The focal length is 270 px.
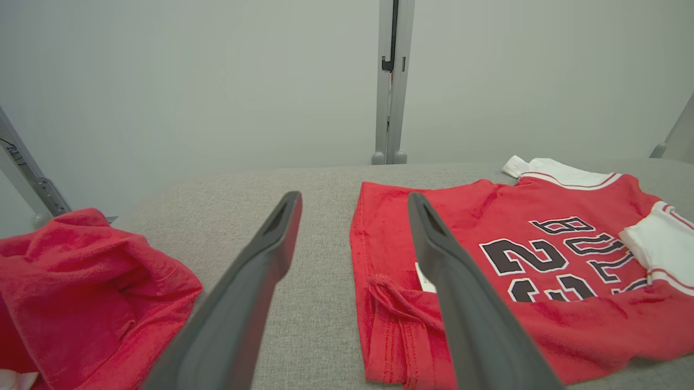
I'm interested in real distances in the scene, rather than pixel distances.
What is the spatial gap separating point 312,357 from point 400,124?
668 mm

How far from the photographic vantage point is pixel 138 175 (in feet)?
2.578

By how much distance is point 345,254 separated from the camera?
28.7 cm

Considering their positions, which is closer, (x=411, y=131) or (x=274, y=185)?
(x=274, y=185)

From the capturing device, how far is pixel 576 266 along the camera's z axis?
0.260 m

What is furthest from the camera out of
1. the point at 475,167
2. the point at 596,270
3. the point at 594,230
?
the point at 475,167

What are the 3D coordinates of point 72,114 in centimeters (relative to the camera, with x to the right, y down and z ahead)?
(-73.7, -19.5, 67.3)

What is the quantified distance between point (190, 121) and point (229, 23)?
0.911ft

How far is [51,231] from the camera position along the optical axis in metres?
0.183

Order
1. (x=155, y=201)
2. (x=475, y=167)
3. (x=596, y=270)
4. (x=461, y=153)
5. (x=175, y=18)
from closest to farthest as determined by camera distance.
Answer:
(x=596, y=270)
(x=155, y=201)
(x=475, y=167)
(x=175, y=18)
(x=461, y=153)

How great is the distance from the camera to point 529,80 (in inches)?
27.88

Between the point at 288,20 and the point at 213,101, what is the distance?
0.281m

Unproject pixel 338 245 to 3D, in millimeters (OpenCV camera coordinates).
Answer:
(-10, 67, 298)

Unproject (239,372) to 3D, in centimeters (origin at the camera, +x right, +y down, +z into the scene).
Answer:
(-2.4, 4.1, 5.7)

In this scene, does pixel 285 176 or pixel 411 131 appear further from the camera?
pixel 411 131

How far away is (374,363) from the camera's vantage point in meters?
0.190

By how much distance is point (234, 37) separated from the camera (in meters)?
0.615

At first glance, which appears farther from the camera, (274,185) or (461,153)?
(461,153)

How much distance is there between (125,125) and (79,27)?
0.795 ft

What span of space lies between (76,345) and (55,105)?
0.825 m

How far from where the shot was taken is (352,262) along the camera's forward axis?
0.275 m

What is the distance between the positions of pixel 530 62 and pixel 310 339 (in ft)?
2.730

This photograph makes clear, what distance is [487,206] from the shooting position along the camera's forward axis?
34.1cm
